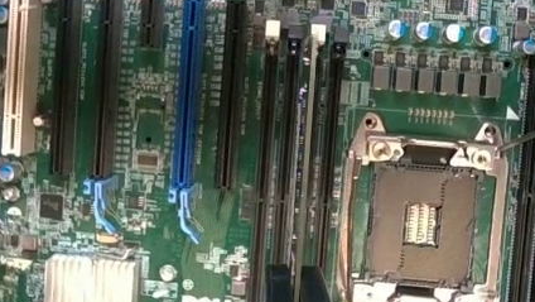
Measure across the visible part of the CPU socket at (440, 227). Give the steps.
True size: about 7.8 cm
Opposite edges: (340, 219), (503, 233)
Size in the image = sqrt((503 - 340)^2 + (233 - 219)^2) = 164 px
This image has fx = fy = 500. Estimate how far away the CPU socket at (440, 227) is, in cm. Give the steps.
Distance = focal length * true size / size in the image = 500 * 7.8 / 164 = 23.8 cm
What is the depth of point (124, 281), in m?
0.241
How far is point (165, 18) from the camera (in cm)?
24.4
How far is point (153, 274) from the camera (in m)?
0.249
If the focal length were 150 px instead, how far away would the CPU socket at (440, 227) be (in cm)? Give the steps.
Distance = focal length * true size / size in the image = 150 * 7.8 / 164 = 7.1 cm
